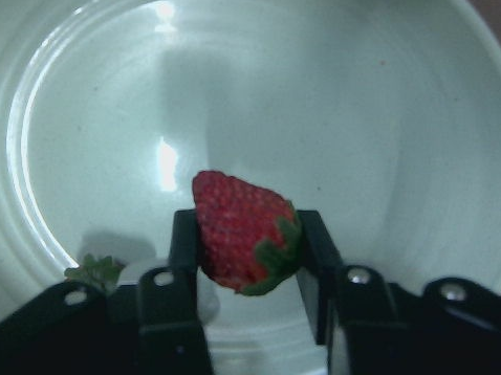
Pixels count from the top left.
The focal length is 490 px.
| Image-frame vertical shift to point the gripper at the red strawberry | up |
